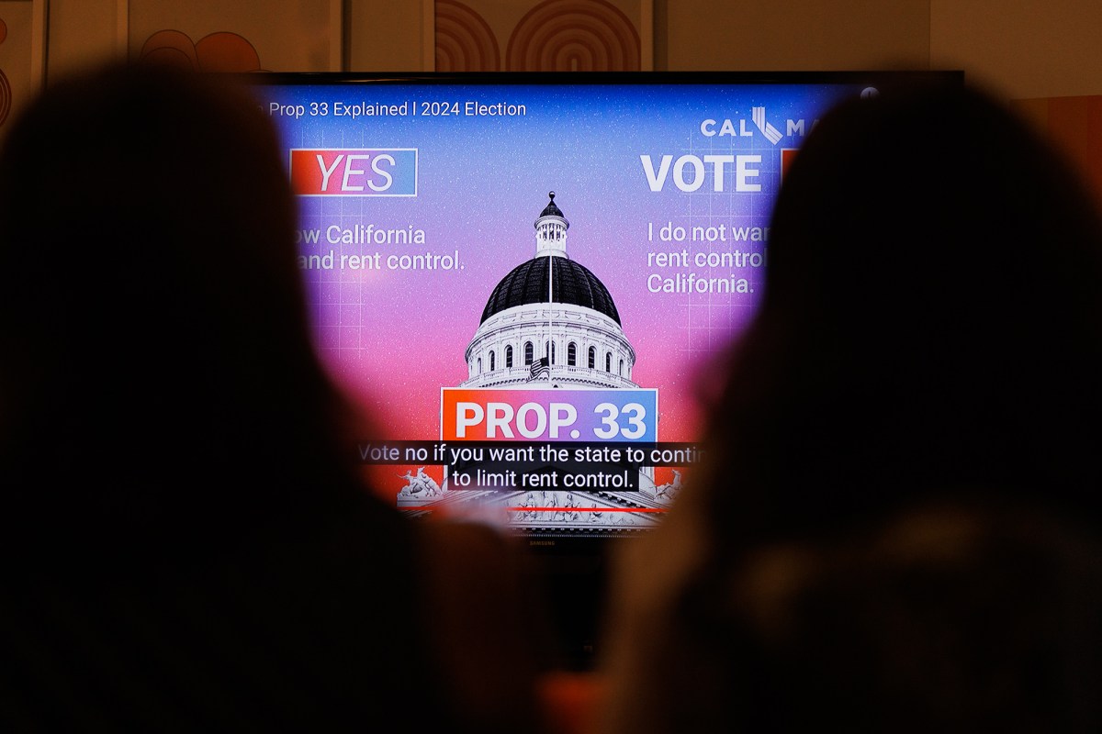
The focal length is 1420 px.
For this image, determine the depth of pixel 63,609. approx. 1.21 m
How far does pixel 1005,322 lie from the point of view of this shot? approx. 1.20 m
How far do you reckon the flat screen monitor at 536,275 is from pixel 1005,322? approx. 1.00 m
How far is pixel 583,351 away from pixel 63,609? approx. 1.05 m
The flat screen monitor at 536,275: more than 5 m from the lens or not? no
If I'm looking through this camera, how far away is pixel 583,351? approx. 2.12 m
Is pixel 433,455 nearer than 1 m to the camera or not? no
